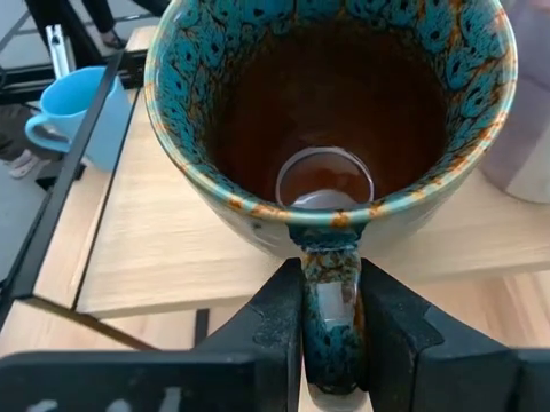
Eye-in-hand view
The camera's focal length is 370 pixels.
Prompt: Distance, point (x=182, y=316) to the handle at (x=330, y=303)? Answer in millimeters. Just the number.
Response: 290

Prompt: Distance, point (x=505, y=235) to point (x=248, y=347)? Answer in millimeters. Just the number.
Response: 178

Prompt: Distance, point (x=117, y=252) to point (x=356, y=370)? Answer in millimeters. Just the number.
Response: 174

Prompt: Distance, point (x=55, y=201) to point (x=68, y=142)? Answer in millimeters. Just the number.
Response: 275

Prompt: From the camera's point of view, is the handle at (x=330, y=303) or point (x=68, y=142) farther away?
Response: point (x=68, y=142)

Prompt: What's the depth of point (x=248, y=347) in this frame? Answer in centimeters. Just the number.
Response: 5.9

